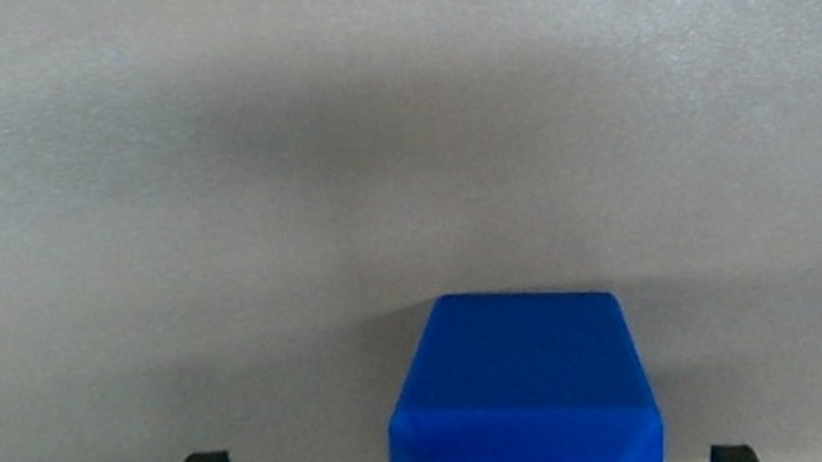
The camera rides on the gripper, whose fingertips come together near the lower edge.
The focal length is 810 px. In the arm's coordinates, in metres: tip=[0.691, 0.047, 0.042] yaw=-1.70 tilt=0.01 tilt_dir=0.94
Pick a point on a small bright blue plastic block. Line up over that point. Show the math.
Small bright blue plastic block: at (528, 431)
Where the gripper would land: (479, 443)
Error right in the image ≈ 0.010 m
Error up in the image ≈ 0.010 m
Image right, in the arm's axes = (cos(yaw), sin(yaw)) = (cos(-1.70), sin(-1.70)) = (-0.129, -0.992)
Image up, in the arm's axes = (-sin(yaw), cos(yaw)) = (0.992, -0.129)
Move = error right × image right + error up × image up = 0.010 × (-0.129, -0.992) + 0.010 × (0.992, -0.129) = (0.009, -0.011) m
New position = tip + move = (0.691, 0.047) + (0.009, -0.011) = (0.700, 0.036) m
Distance to move = √(0.009² + (-0.011)²) = 0.014 m
Lined up already (within 0.02 m)? 0.014 < 0.02, so yes
